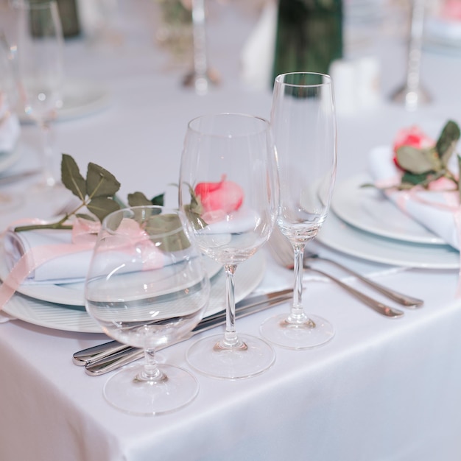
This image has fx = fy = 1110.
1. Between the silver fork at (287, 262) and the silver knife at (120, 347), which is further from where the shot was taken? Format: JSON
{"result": "silver fork"}
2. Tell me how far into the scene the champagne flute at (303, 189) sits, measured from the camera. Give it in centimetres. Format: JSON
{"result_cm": 84.6}
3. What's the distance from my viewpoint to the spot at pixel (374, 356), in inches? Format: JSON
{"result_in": 34.2}
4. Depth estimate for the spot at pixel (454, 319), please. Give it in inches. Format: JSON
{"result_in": 36.0}
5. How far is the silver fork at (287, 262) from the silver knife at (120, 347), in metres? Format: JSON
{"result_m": 0.199}
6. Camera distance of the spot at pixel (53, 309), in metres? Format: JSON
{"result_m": 0.887}
